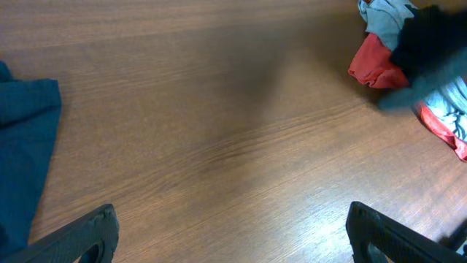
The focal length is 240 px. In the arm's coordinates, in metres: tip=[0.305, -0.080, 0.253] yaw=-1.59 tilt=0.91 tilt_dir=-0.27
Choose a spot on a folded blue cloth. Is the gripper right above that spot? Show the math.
Folded blue cloth: at (26, 146)
Going straight down, the gripper lands at: (174, 228)
Error right in the picture ≈ -0.189 m
Error up in the picture ≈ 0.088 m
Picture right, in the arm's axes = (cos(yaw), sin(yaw)) = (cos(-1.59), sin(-1.59)) = (-0.019, -1.000)
Picture up, in the arm's axes = (-sin(yaw), cos(yaw)) = (1.000, -0.019)
Move = error right * picture right + error up * picture up = -0.189 * (-0.019, -1.000) + 0.088 * (1.000, -0.019) = (0.092, 0.187) m
Target = tip + move = (0.305, -0.080) + (0.092, 0.187) = (0.397, 0.107) m
Length of the move = sqrt(0.092^2 + 0.187^2) = 0.208 m
Lined up (within 0.02 m)? 0.208 >= 0.02, so no
